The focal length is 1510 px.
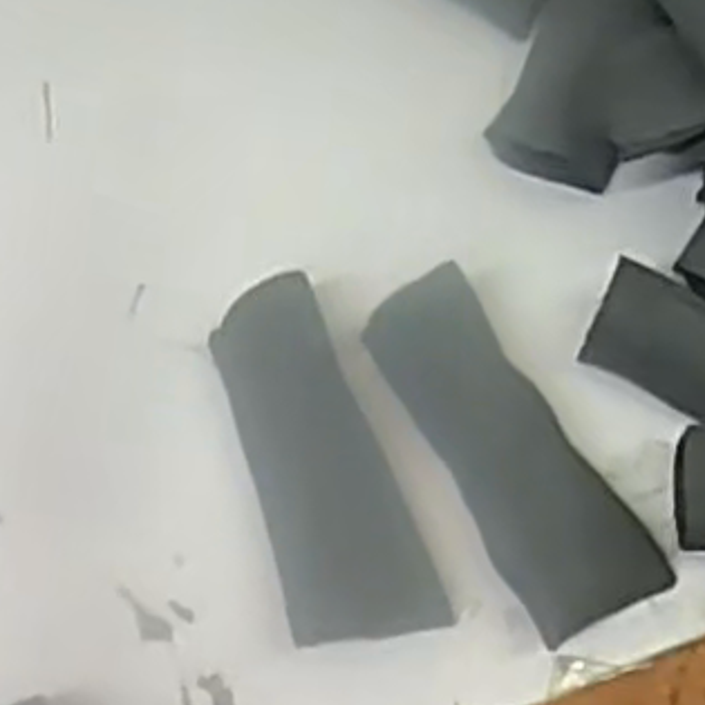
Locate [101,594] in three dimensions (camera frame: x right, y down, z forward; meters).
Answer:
(-0.067, 0.065, 0.411)

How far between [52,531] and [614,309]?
166 mm

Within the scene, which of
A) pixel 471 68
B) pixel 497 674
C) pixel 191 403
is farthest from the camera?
pixel 471 68

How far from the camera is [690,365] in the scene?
1.323 ft

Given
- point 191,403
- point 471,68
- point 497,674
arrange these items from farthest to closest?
point 471,68 > point 191,403 > point 497,674

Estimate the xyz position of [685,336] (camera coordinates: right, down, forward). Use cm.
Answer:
(9.0, -0.4, 40.3)

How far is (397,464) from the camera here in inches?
16.05

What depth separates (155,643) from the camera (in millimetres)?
403

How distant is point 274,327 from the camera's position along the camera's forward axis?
424 millimetres

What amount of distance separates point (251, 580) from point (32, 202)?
0.475 ft

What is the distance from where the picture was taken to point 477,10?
48.4 cm

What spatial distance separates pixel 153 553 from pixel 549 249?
142 millimetres

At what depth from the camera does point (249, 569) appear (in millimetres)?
407

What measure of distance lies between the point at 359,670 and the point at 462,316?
9.9cm

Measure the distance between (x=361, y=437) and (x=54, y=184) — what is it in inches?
5.36

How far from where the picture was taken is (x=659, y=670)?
0.372 metres

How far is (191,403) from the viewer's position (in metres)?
0.428

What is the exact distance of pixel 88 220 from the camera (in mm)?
466

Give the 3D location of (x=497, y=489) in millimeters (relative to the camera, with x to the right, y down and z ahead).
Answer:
(39, 36, 399)

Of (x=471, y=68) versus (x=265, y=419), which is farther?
(x=471, y=68)

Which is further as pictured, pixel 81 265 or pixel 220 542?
pixel 81 265

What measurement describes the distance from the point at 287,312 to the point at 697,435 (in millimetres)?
118
